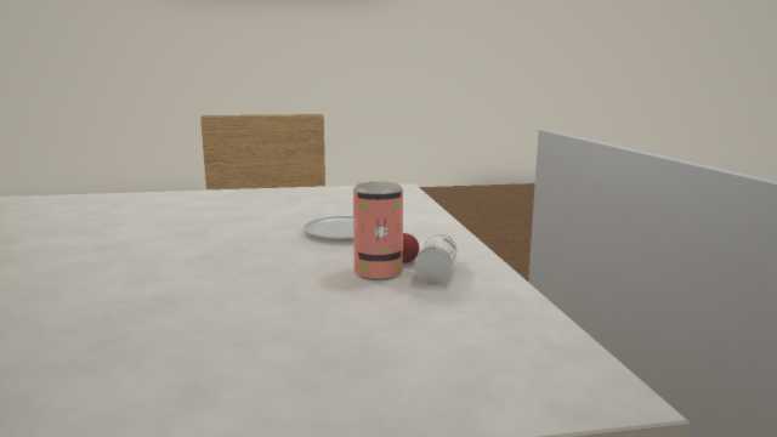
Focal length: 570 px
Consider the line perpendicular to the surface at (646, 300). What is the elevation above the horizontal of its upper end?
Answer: Approximately 0°.
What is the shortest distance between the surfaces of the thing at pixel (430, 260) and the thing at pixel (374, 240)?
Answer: Approximately 22 millimetres.
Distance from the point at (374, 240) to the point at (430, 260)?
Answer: Approximately 76 millimetres.
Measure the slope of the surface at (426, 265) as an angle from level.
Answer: Approximately 90°.
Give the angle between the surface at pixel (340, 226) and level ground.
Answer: Approximately 2°.
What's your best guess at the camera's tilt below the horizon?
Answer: Approximately 14°.
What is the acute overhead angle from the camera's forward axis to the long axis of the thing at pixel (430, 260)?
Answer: Approximately 13°.
